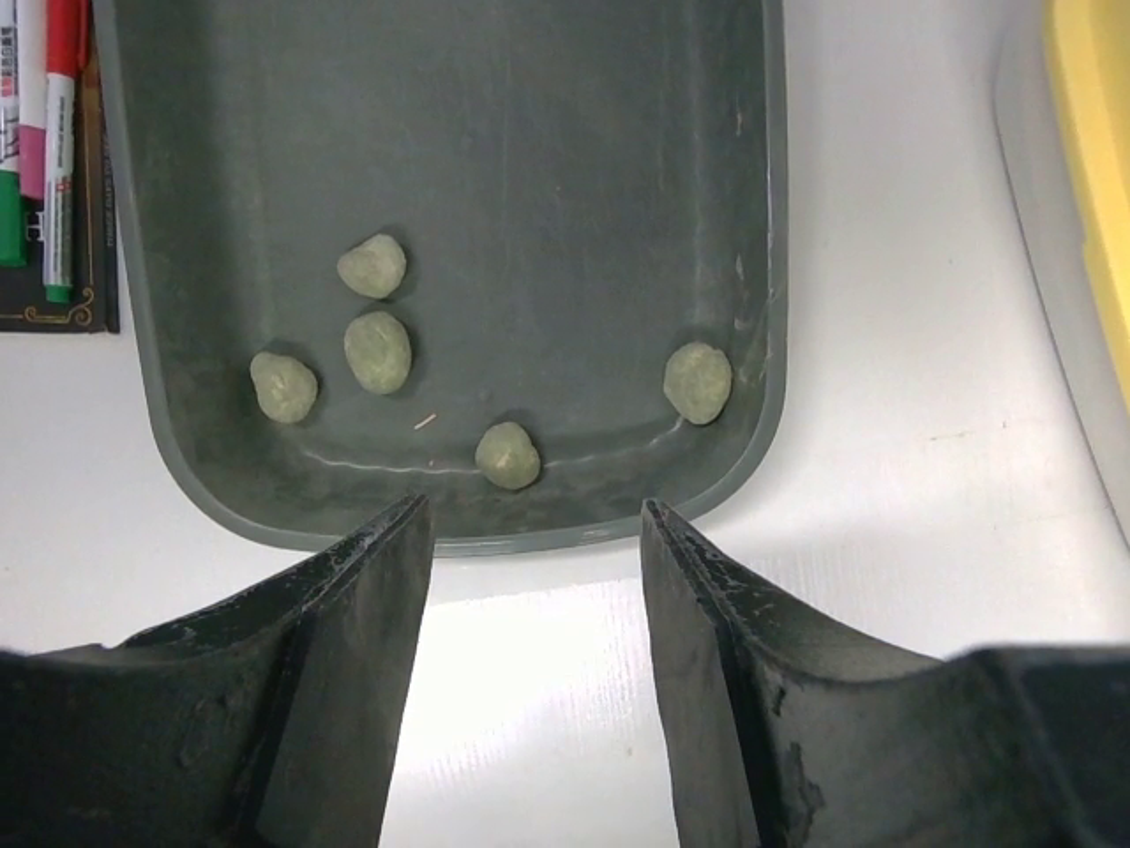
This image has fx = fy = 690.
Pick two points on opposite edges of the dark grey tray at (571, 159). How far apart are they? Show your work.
True size: about 25.6 cm
Opposite edges: (129, 277), (784, 277)
Apparent size = 784 - 129 = 655 px
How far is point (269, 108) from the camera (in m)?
0.321
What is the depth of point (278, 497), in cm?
30.6
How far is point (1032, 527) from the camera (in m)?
0.338
